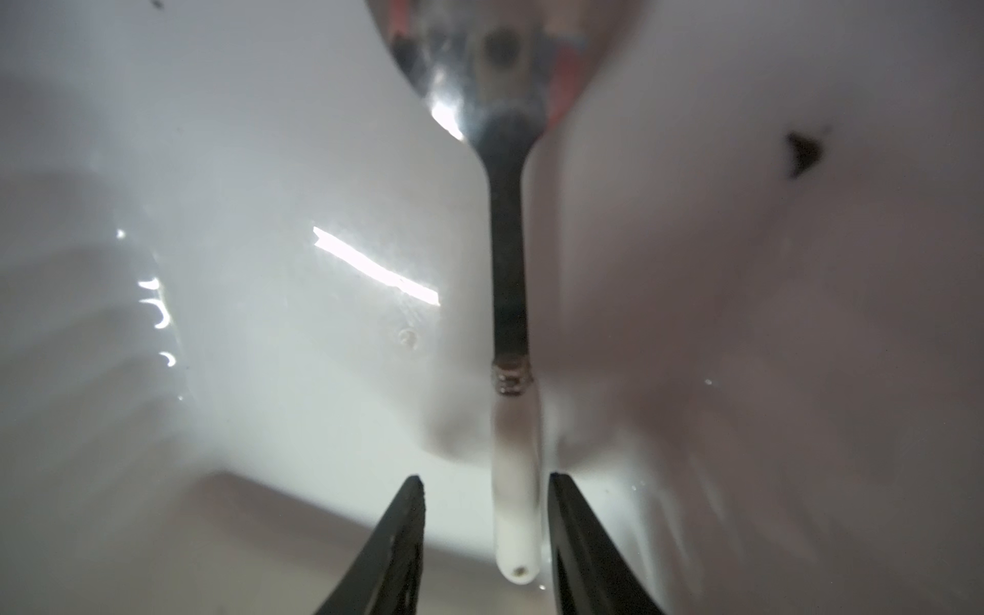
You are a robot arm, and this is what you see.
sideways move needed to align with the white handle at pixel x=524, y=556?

The left/right displacement of the white handle at pixel x=524, y=556 relative to the tool tip is 0.010 metres to the right.

